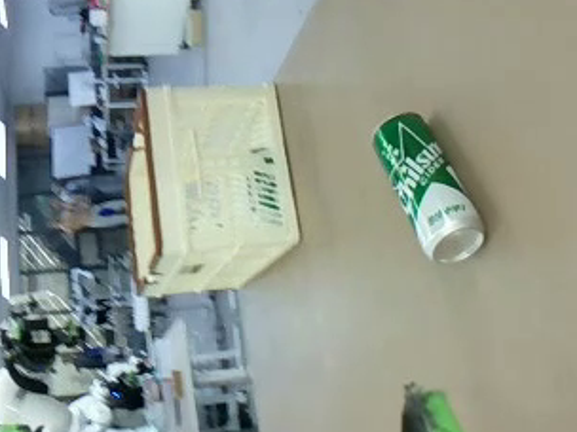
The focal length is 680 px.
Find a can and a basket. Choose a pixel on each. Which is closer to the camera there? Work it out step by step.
Can: pixel (448, 226), depth ≈ 50.6 cm
Basket: pixel (207, 175), depth ≈ 95.4 cm
Depths: 50.6 < 95.4
Closer: can
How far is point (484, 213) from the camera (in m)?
0.519
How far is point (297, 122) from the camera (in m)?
0.940
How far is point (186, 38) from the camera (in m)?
4.784
